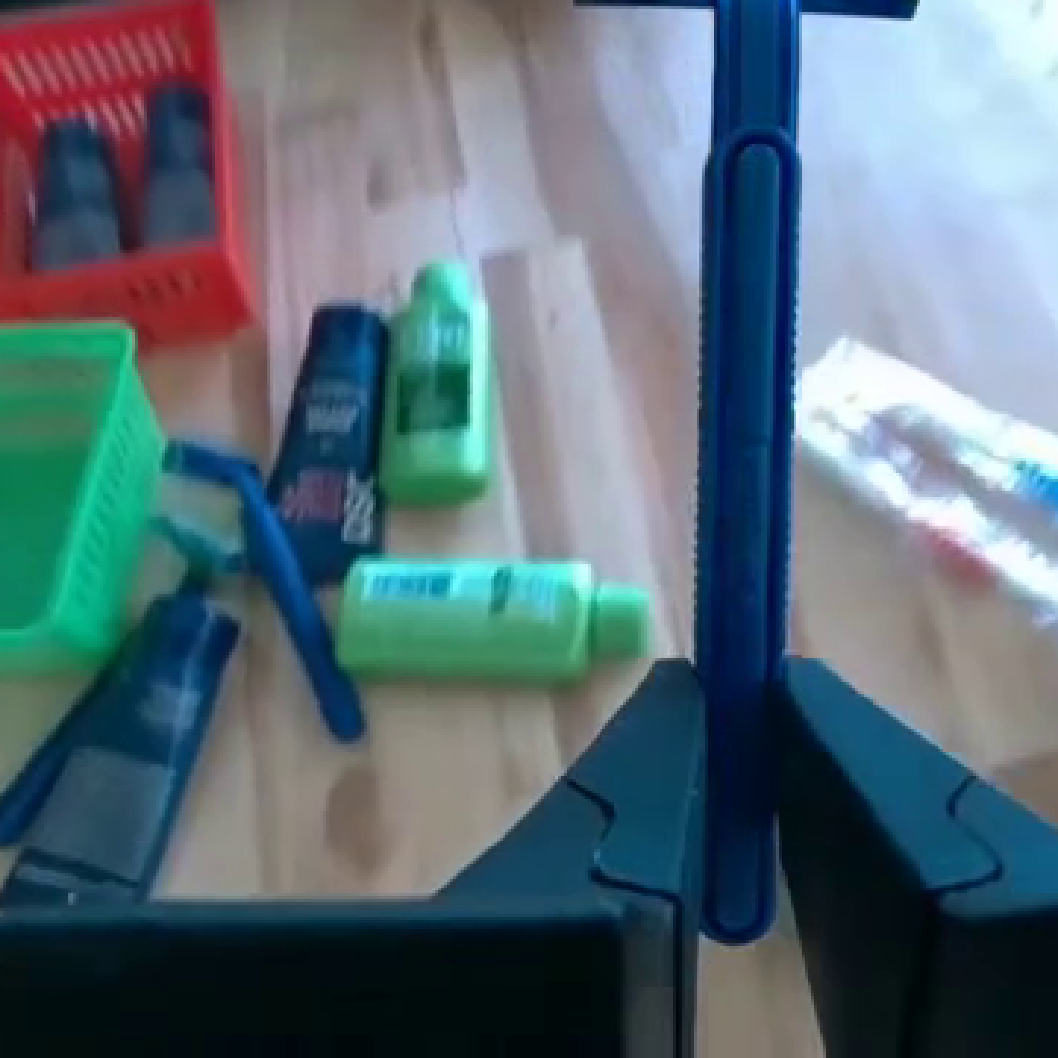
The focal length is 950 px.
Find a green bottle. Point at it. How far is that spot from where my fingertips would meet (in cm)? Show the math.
Where the fingertips would meet: pixel (749, 689), depth ~ 10.9 cm
Green bottle: pixel (439, 618), depth ~ 29.7 cm
Forward = object depth - fingertip depth = 29.7 - 10.9 = 18.8 cm
Right of the fingertips ~ -7.9 cm
Down from the fingertips ~ 1.0 cm
Straight-line distance = sqrt(forward**2 + right**2 + down**2) = sqrt(18.8**2 + (-7.9)**2 + 1.0**2) = 20.4 cm
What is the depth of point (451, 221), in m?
0.409
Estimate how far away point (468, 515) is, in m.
0.341
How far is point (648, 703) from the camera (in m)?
0.090
